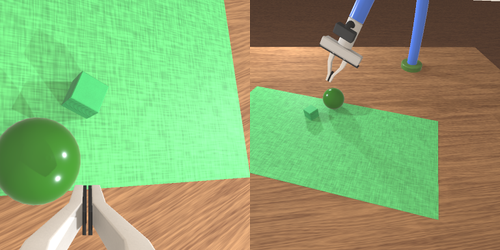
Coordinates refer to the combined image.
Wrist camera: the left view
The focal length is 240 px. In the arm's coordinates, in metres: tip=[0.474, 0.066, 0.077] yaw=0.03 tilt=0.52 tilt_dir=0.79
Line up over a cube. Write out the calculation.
Cube: pixel (85, 95)
Where the gripper would land: (67, 190)
Gap right in the image ≈ 0.018 m
Gap up in the image ≈ 0.082 m
Image right, in the arm's axes = (cos(yaw), sin(yaw)) = (cos(0.03), sin(0.03)) = (1.000, 0.030)
Image up, in the arm's axes = (-sin(yaw), cos(yaw)) = (-0.030, 1.000)
Move = gap right * image right + gap up * image up = 0.018 * (1.000, 0.030) + 0.082 * (-0.030, 1.000) = (0.016, 0.083) m
Goal = tip + move = (0.474, 0.066) + (0.016, 0.083) = (0.490, 0.149) m
Distance to move = sqrt(0.016^2 + 0.083^2) = 0.085 m
Already lined up (within 0.02 m)? 0.085 >= 0.02, so no
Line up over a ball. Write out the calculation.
Ball: pixel (36, 160)
Where the gripper would land: (67, 190)
Gap right in the image ≈ -0.030 m
Gap up in the image ≈ 0.021 m
Image right, in the arm's axes = (cos(yaw), sin(yaw)) = (cos(0.03), sin(0.03)) = (1.000, 0.030)
Image up, in the arm's axes = (-sin(yaw), cos(yaw)) = (-0.030, 1.000)
Move = gap right * image right + gap up * image up = -0.030 * (1.000, 0.030) + 0.021 * (-0.030, 1.000) = (-0.031, 0.020) m
Goal = tip + move = (0.474, 0.066) + (-0.031, 0.020) = (0.443, 0.086) m
Distance to move = sqrt((-0.031)^2 + 0.020^2) = 0.037 m
Already lined up (within 0.02 m)? 0.037 >= 0.02, so no
